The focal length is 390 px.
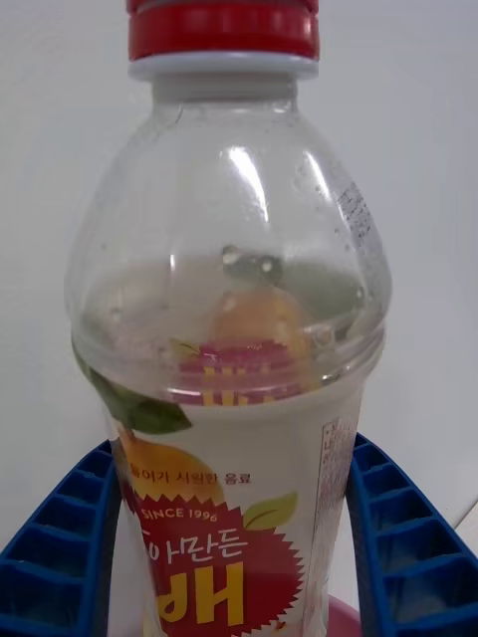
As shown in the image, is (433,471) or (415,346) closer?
(415,346)

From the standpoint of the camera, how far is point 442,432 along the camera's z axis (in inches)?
16.78

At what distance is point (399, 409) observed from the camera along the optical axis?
35.8 centimetres

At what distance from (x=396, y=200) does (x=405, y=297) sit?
81 millimetres

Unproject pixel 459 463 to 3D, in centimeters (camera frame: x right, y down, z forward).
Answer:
(27.2, 17.5, 47.6)

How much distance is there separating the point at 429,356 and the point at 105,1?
359 millimetres

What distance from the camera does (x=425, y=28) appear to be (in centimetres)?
26.9

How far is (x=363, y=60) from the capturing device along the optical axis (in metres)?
0.243

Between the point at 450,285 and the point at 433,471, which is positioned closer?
the point at 450,285

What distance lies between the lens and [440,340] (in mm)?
378

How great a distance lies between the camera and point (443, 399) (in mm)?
411

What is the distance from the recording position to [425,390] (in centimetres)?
38.1

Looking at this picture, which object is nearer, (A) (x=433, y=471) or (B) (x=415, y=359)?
(B) (x=415, y=359)

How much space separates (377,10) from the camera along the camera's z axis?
0.239 m

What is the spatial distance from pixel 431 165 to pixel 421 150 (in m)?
0.020

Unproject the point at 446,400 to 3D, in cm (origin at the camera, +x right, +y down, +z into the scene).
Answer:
(22.4, 8.6, 41.7)

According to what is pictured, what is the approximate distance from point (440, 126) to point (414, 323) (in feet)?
0.525

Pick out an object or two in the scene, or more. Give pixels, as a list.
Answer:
- PET bottle (230, 329)
